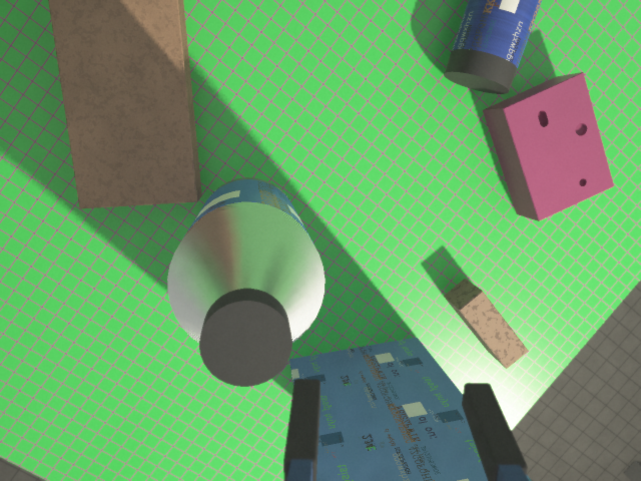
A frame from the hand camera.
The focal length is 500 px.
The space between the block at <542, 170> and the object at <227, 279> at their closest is 0.157 meters.
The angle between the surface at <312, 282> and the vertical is 28°.
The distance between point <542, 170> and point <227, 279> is 0.261 meters.
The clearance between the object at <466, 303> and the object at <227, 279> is 0.127 meters.
